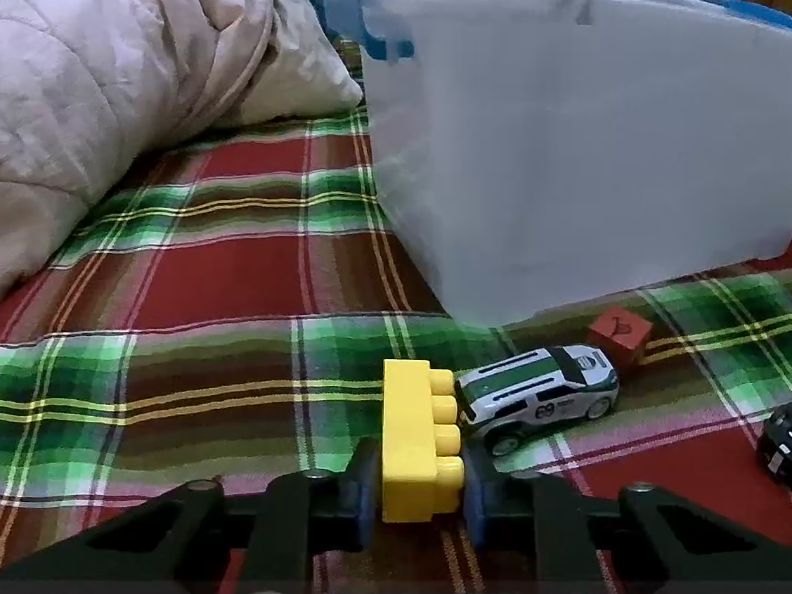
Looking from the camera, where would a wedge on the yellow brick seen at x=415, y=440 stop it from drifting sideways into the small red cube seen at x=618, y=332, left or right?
right
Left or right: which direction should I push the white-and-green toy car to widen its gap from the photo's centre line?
right
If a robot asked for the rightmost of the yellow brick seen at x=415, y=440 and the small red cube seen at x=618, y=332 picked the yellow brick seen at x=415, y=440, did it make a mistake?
yes
